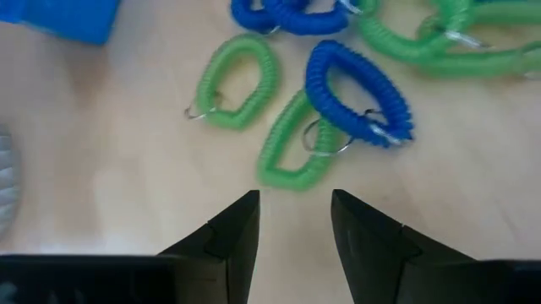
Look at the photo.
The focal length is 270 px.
### If I tell you to grab whichever is farther left in the image, which do you take, the green spring keychain at <519, 60> or the green coil at <245, 45>?
Options: the green spring keychain | the green coil
the green coil

### Which piece, right or left, would the blue coil at <330, 54> land in if the picture were sliced top to bottom at a point between the blue coil at <330, 54> and the green spring keychain at <519, 60>?
Options: right | left
left

### Measuring how far the blue coil at <330, 54> is from the green coil at <245, 45>, with the tape's end hooked on the blue coil at <330, 54>, which way does the tape run across the photo: right or left?
Options: right | left
left

